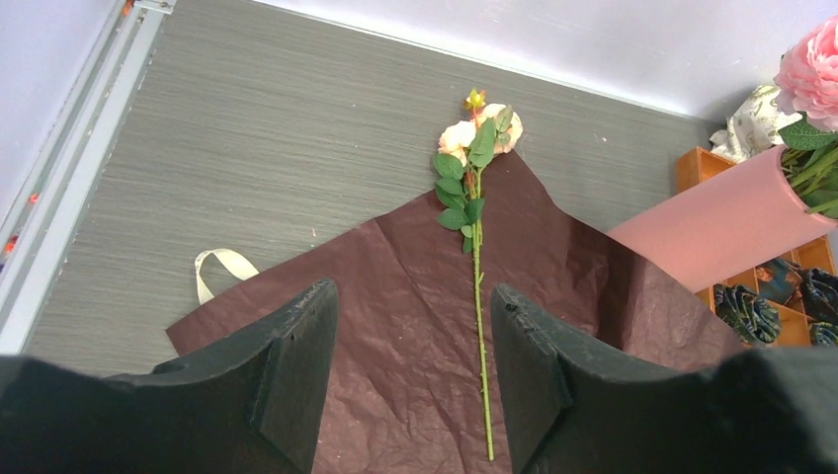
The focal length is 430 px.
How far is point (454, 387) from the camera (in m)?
0.489
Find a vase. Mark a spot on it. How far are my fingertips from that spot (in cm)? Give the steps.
Where the fingertips would meet: at (411, 290), depth ~ 14.9 cm
Vase: at (734, 221), depth ~ 41.0 cm
Forward = object depth - fingertip depth = 41.0 - 14.9 = 26.1 cm
Right of the fingertips ~ 30.9 cm
Down from the fingertips ~ -3.5 cm
Distance = sqrt(forward**2 + right**2 + down**2) = sqrt(26.1**2 + 30.9**2 + (-3.5)**2) = 40.6 cm
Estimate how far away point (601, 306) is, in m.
0.539
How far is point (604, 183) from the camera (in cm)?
69.8
